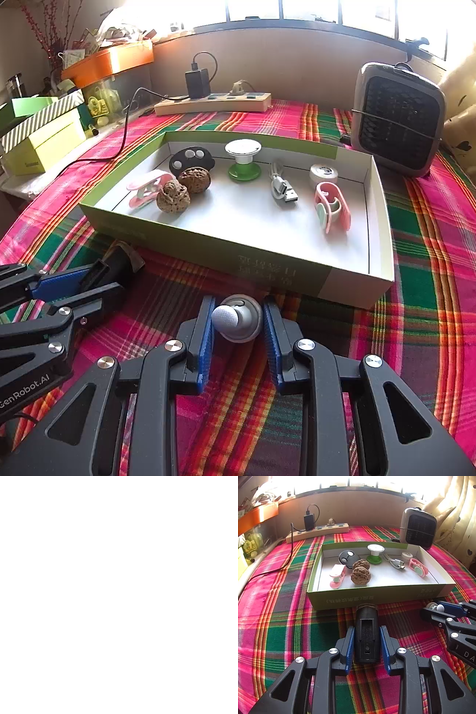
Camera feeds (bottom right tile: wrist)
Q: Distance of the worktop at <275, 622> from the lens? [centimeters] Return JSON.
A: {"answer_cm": 13.3}
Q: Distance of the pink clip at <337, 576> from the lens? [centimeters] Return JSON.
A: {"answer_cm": 15.7}
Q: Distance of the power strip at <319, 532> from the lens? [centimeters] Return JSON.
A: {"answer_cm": 36.2}
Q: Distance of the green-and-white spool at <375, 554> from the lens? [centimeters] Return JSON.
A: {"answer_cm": 21.3}
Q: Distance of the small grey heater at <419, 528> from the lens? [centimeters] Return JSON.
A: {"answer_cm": 25.5}
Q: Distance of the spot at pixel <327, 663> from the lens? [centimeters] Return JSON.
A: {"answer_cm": 6.4}
